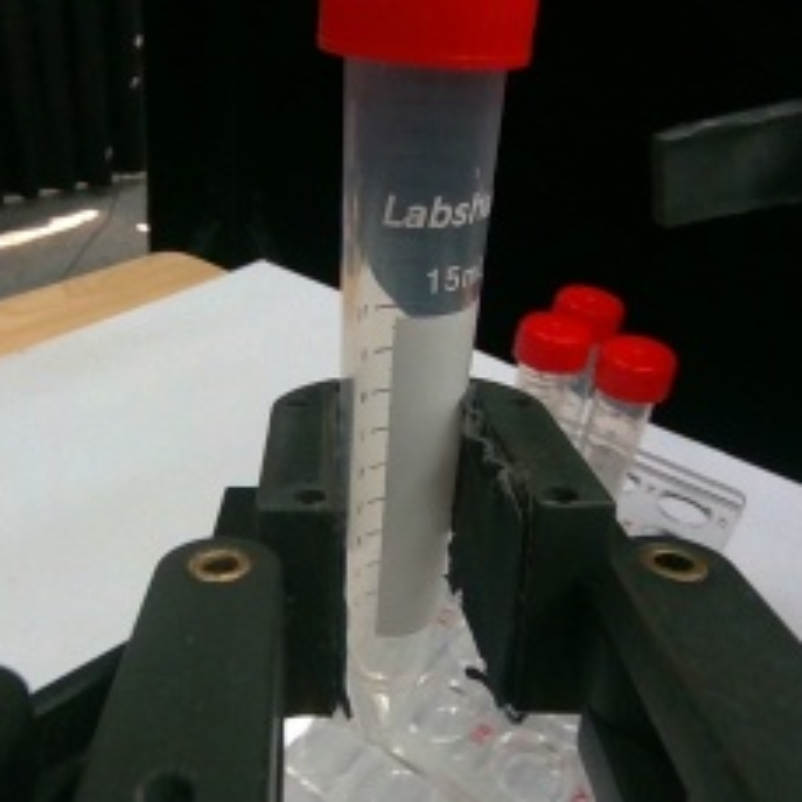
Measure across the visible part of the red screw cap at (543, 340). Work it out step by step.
Real size ≈ 2.0 cm
Edges: (520, 333), (587, 355)
Size in pixels = √((587 − 520)² + (355 − 333)²) = 71 px
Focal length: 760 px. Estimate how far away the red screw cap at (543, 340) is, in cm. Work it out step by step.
Distance from the camera = focal length × real size / size in pixels = 760 × 2.0 / 71 = 21.4 cm
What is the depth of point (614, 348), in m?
0.211
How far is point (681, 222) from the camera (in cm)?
21.0
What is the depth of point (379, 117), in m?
0.070
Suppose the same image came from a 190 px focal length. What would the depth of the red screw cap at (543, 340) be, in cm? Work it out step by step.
Distance from the camera = focal length × real size / size in pixels = 190 × 2.0 / 71 = 5.4 cm
